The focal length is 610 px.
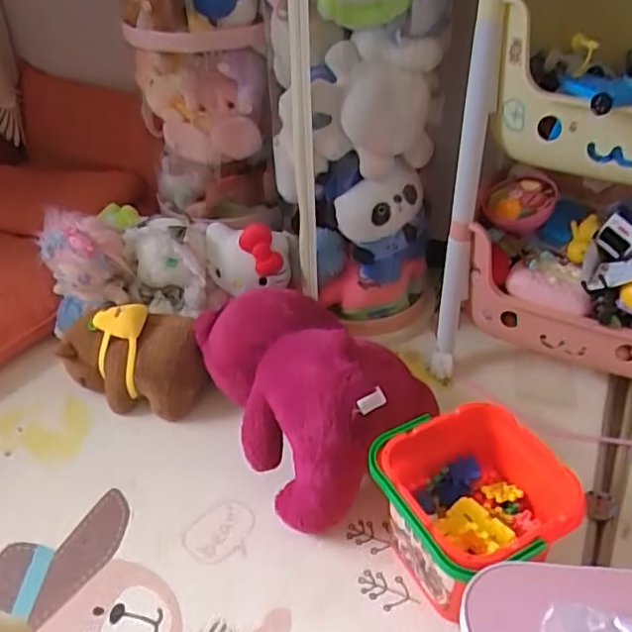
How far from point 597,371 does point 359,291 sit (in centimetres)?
38.6

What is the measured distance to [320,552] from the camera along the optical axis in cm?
75.9

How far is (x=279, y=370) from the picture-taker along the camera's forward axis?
76.9 cm

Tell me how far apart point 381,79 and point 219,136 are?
346 mm

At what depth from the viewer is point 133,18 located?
1.017 m

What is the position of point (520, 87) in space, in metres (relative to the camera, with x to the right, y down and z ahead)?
(0.239, -0.267, 0.717)

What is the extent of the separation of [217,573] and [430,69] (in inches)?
27.65

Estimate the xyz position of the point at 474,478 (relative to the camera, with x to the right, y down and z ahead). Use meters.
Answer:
(0.187, 0.192, 0.724)

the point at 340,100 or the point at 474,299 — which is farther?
the point at 474,299

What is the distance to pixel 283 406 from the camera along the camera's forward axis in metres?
0.754

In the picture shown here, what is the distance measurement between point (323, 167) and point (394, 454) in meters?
0.445

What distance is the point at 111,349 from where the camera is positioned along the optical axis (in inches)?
36.44

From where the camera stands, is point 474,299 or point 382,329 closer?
point 474,299

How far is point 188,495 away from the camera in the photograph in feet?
2.710

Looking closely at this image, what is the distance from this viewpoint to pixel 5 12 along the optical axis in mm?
1495

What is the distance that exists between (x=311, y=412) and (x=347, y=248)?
0.333 m

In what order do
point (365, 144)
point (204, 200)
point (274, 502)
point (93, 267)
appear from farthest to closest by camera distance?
point (204, 200)
point (93, 267)
point (365, 144)
point (274, 502)

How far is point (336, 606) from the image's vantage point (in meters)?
0.707

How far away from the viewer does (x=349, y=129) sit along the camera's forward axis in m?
0.858

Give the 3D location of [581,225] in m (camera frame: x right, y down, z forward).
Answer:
(0.378, -0.129, 0.871)

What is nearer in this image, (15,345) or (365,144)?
(365,144)

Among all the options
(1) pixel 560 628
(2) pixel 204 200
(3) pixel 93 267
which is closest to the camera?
(1) pixel 560 628

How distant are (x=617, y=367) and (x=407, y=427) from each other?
1.210 feet
